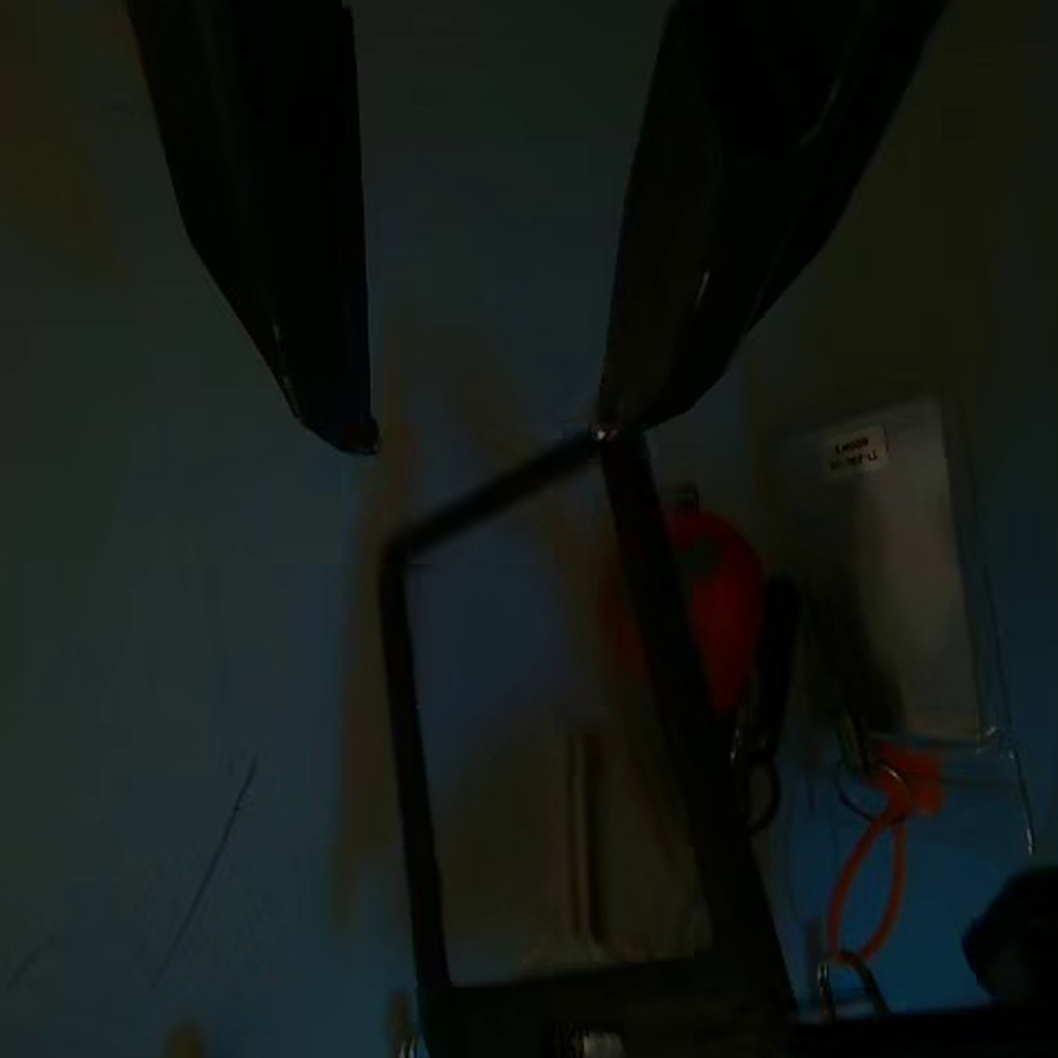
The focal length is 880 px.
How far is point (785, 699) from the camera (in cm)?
25.9
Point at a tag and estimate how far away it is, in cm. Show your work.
Pixel: (849, 452)
Endpoints: (824, 458), (886, 446)
Span in pixels = sqrt((886 - 824)^2 + (458 - 446)^2) = 63 px
Real span: about 1.8 cm
Distance from the camera = focal length * real span / span in pixels = 880 * 1.8 / 63 = 25.1 cm
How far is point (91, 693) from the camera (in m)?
0.17
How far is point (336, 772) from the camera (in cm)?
19.0
